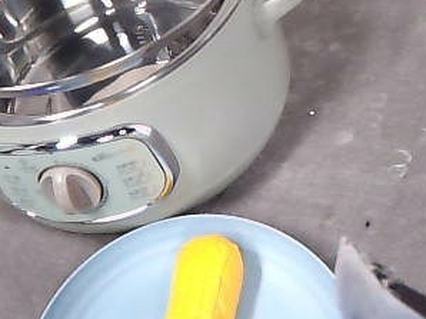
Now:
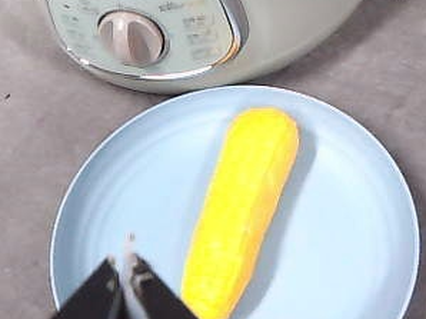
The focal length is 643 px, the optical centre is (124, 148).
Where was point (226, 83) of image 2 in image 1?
[168, 216]
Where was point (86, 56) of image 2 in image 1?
[31, 209]
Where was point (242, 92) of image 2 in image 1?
[184, 222]
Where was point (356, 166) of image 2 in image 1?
[300, 280]
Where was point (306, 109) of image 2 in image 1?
[246, 231]
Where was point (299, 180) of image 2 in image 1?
[250, 301]
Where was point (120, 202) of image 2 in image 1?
out of view
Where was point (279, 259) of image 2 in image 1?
out of view
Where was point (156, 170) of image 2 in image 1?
[114, 310]
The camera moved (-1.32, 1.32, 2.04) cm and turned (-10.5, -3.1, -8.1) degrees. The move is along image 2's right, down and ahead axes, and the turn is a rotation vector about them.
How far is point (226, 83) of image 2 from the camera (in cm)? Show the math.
In image 1: (168, 216)
Lens distortion: small
Corrected for the turn = (168, 216) rotated by (10.5, 3.1, 8.1) degrees = (201, 106)
Disparity in x = 201 − 226 = -25 px
Pixels from centre = 201 − 124 = 77 px
Depth = (focal length × move right − pixels from centre × move ahead) ÷ disparity = (643 × (-1.32) − 77 × 2.04) ÷ (-25) = (-848.76 − 157.08) ÷ (-25) = -1005.84 ÷ (-25) = 40.2 cm
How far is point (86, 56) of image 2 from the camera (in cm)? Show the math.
In image 1: (31, 209)
Lens distortion: small
Corrected for the turn = (31, 209) rotated by (10.5, 3.1, 8.1) degrees = (67, 80)
Disparity in y = 80 − 56 = 24 px
Pixels from centre = 80 − 148 = -68 px
Depth = (focal length × move down − pixels from centre × move ahead) ÷ disparity = (643 × 1.32 − (-68) × 2.04) ÷ 24 = (848.76 − (-138.72)) ÷ 24 = 987.48 ÷ 24 = 41.1 cm
